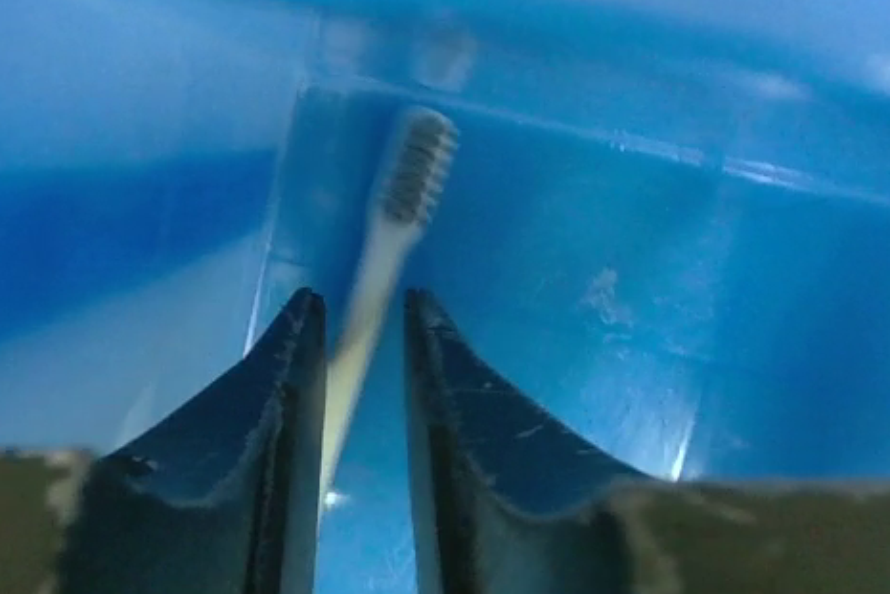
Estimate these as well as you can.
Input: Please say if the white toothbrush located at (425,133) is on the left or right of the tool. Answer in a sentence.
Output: The lateral correction needed for the white toothbrush located at (425,133) is to the right.
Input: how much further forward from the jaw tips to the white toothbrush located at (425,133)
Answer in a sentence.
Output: The forward distance from the fingertips along the tool axis to the white toothbrush located at (425,133) is 2.4 cm.
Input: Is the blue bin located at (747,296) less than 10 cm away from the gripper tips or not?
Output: Yep.
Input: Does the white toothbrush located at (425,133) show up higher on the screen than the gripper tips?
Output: Yep.
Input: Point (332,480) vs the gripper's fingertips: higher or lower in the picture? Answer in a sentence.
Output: Point (332,480) is lower in the picture.
